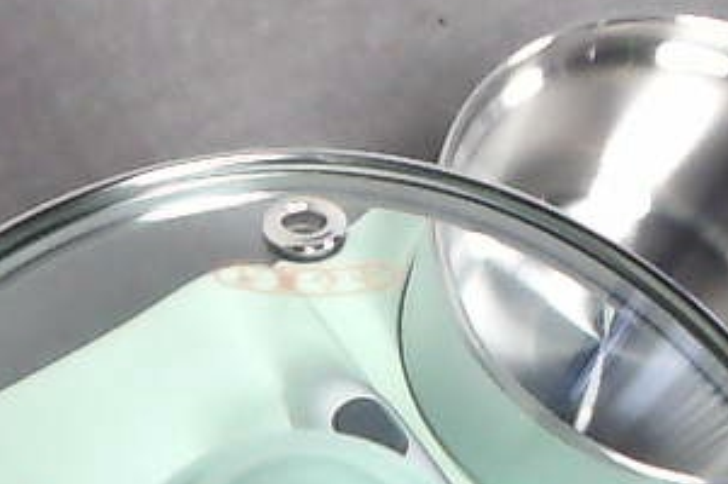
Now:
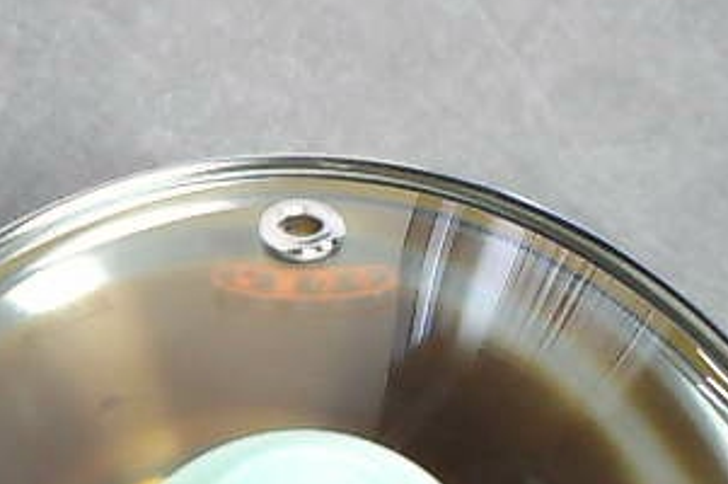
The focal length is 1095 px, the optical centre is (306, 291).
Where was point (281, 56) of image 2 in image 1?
[698, 9]
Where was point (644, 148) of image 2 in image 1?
out of view
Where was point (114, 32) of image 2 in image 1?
out of view
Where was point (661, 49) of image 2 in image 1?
out of view
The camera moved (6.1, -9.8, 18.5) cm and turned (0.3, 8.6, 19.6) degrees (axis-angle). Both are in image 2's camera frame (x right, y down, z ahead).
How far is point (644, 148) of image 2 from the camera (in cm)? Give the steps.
In image 1: out of view, so can't triangulate
Depth ≈ 36.4 cm
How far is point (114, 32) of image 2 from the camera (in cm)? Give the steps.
In image 1: out of view, so can't triangulate
Depth ≈ 37.4 cm
